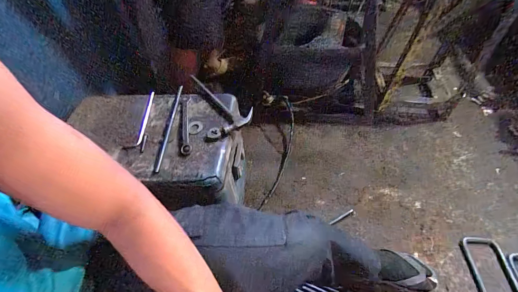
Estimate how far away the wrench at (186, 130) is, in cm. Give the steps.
Opposite edges: (185, 98), (185, 156)
Actual size parallel to the image plane ≈ 15.9 cm
Apparent size = 156 − 98 = 58 px
Focal length ≈ 270 px
Depth = focal length × actual size / apparent size = 270 × 15.9 / 58 = 74.0 cm
